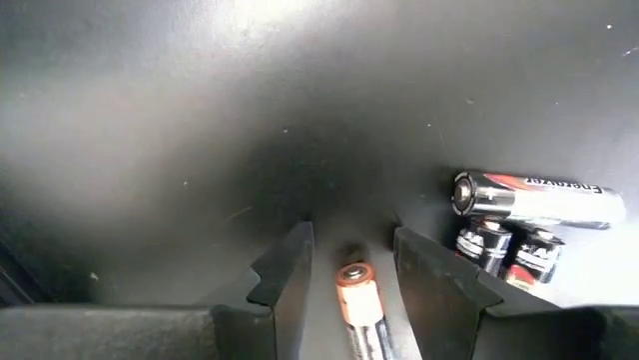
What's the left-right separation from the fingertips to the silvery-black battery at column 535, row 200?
For the silvery-black battery at column 535, row 200: 5.3 centimeters right.
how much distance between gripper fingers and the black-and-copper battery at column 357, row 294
The gap is 1.8 centimeters.
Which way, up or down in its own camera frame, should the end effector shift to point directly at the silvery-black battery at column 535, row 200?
Up, in the camera frame.
